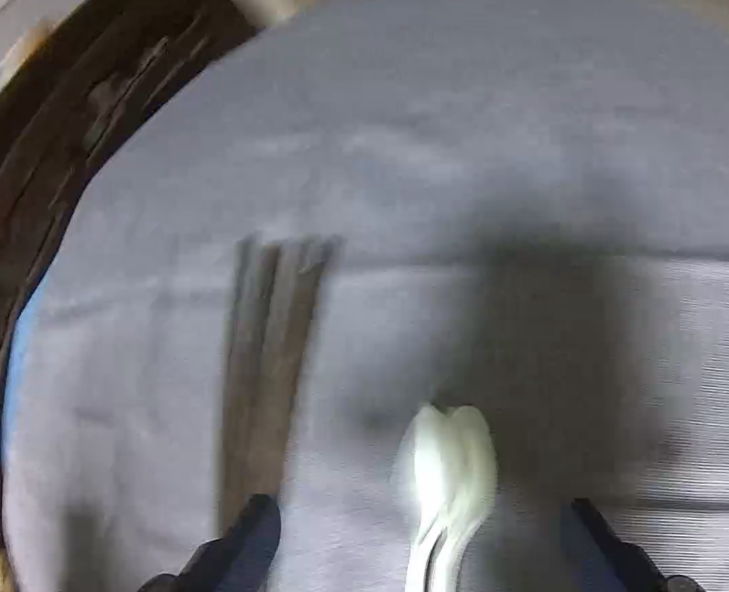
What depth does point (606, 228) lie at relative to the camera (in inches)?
6.80

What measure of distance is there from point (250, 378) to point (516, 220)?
158 millimetres

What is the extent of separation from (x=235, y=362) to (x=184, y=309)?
0.221ft

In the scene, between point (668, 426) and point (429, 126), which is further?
point (429, 126)

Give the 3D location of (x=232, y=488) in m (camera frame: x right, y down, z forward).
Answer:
(-0.072, 0.096, 0.194)

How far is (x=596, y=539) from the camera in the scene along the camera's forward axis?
0.246ft

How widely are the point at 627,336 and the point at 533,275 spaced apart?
5.0cm

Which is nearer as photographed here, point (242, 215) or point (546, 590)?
point (546, 590)

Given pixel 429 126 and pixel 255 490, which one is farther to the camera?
pixel 429 126

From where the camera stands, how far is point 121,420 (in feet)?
0.819

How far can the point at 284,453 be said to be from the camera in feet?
0.623

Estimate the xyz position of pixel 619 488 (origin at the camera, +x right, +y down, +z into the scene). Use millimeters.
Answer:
(99, 71, 127)

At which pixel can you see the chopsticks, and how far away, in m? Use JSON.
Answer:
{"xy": [265, 369], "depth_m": 0.213}

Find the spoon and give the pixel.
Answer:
[435,516]

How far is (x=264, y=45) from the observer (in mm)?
400

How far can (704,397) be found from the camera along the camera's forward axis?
0.413 feet

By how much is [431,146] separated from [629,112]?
0.401 ft

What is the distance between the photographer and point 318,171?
0.852 feet

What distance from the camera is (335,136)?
0.886 ft
